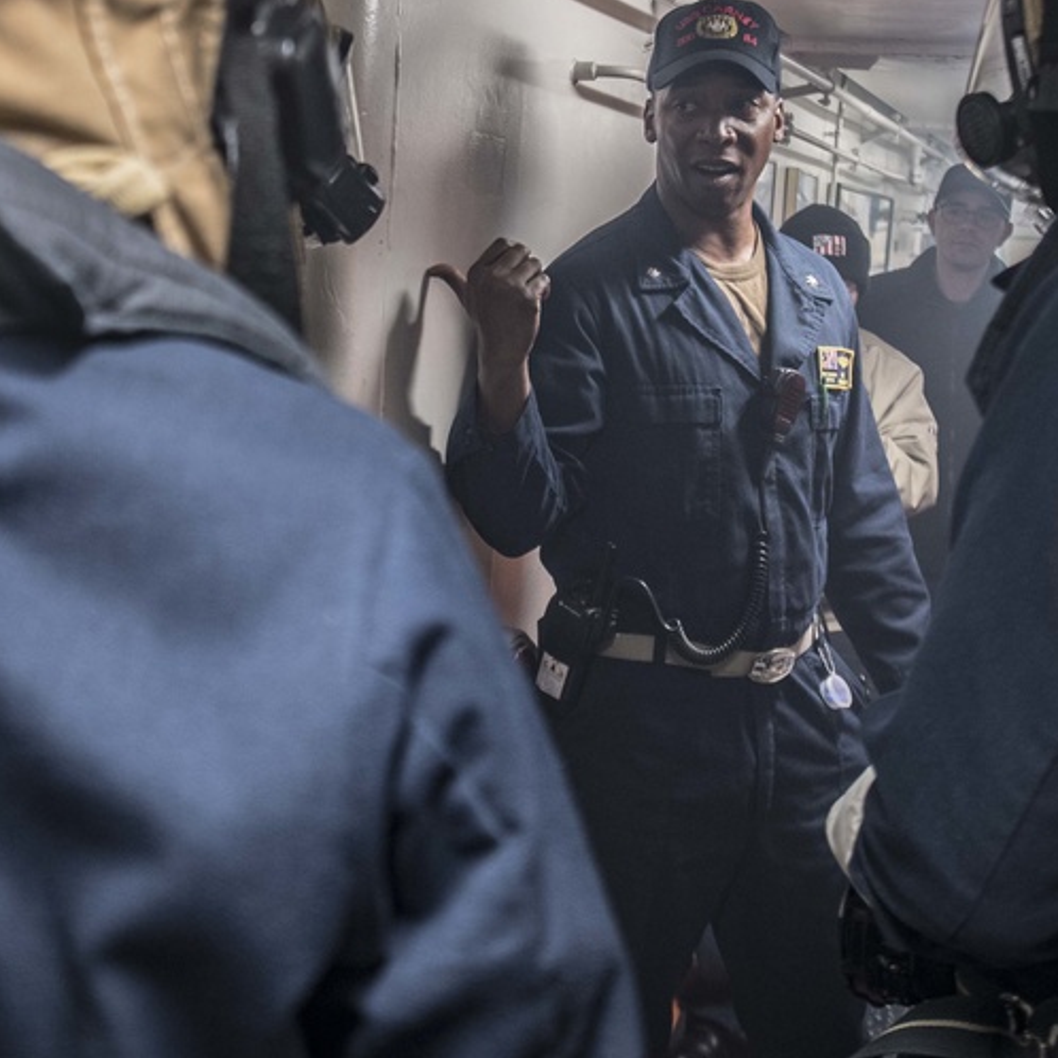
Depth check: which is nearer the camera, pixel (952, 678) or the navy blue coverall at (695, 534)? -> pixel (952, 678)
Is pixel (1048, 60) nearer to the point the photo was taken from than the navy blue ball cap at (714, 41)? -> Yes
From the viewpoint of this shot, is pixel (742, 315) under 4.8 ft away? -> No
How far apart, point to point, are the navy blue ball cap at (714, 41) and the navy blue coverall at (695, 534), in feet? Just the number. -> 2.3
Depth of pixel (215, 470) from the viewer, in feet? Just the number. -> 4.9
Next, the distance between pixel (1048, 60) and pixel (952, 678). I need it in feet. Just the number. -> 2.0
